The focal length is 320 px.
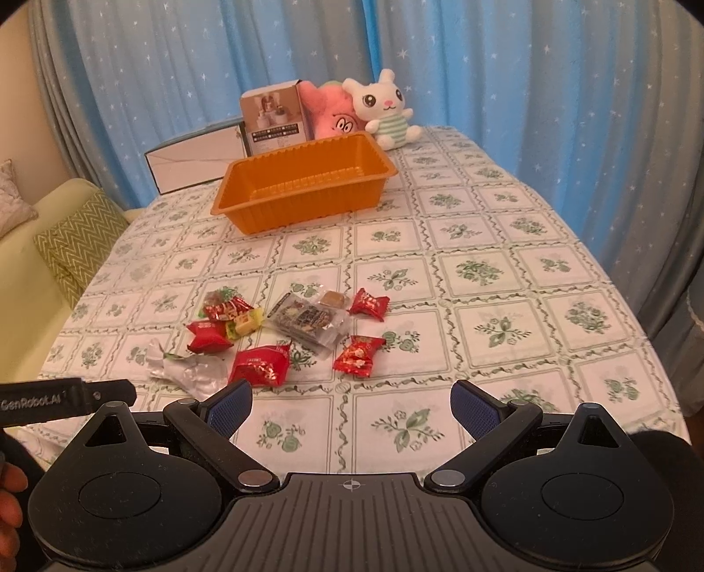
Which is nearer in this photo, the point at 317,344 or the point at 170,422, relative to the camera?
the point at 170,422

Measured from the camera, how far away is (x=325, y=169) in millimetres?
593

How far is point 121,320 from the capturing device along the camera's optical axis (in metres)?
0.389

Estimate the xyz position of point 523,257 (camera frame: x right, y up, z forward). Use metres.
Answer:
(0.212, 0.057, 0.362)

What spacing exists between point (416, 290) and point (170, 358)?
26.8 cm

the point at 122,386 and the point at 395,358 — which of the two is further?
the point at 395,358

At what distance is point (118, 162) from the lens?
3.780ft

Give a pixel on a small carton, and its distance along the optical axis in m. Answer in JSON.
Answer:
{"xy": [275, 117], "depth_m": 0.637}

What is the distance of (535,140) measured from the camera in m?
0.774

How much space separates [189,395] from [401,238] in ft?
1.034

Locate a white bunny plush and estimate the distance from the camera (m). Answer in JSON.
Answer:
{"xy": [383, 110], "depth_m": 0.610}

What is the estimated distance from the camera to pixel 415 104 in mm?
771

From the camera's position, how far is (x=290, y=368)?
30.0 cm

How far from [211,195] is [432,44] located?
2.210ft

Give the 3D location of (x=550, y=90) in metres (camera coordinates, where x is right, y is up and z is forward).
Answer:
(0.549, 0.588, 0.640)

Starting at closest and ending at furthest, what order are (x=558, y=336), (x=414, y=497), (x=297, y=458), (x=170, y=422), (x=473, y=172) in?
(x=414, y=497) < (x=170, y=422) < (x=297, y=458) < (x=558, y=336) < (x=473, y=172)

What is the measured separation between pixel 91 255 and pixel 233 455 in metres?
1.417

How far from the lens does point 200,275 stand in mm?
435

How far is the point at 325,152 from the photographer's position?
1.883ft

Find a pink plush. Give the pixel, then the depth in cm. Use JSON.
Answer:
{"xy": [330, 119], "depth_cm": 65.2}

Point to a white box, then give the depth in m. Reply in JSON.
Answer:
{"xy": [194, 161], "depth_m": 0.676}

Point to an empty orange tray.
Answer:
(304,183)
